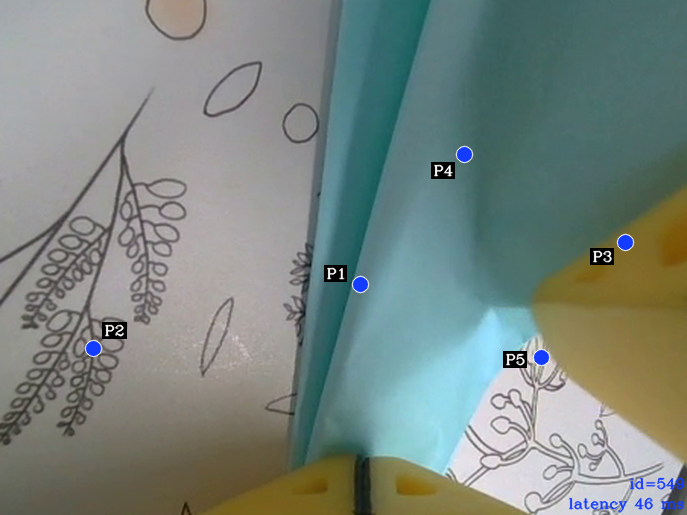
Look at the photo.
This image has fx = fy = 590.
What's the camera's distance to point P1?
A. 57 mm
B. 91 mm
B.
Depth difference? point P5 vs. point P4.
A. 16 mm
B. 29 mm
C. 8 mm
B.
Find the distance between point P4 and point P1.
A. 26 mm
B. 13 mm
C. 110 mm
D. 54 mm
A.
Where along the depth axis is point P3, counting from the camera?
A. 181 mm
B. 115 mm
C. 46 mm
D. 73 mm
D.
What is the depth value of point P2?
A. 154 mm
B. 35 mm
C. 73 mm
C.
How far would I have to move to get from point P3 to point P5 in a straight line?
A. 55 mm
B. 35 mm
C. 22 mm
A.
